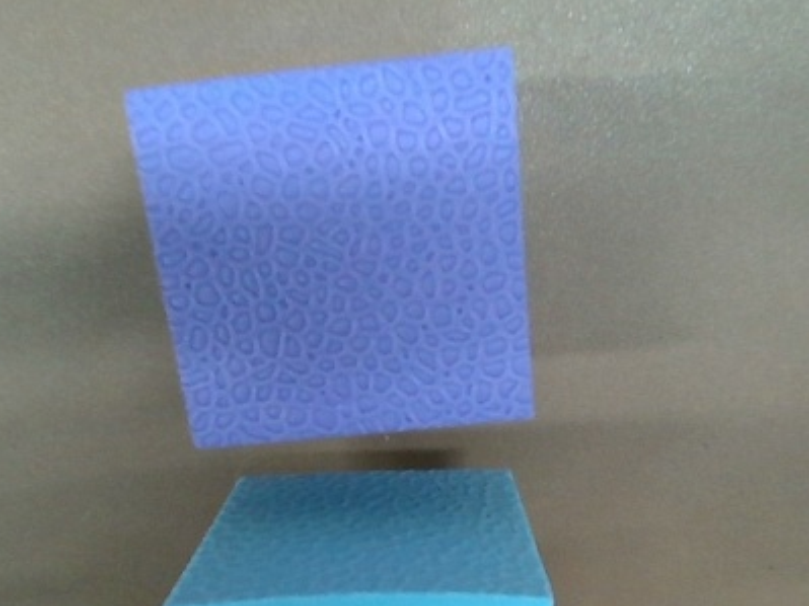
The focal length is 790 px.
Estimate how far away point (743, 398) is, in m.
0.196
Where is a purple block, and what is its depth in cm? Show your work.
Pixel: (333, 209)
Endpoints: (318, 69), (356, 434)
Span in the image = √((356 − 318)² + (434 − 69)²) = 367 px
Physical span ≈ 5.7 cm
Distance from the camera = focal length × physical span / span in the image = 790 × 5.7 / 367 = 12.3 cm
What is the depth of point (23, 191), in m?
0.181
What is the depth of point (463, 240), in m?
0.121
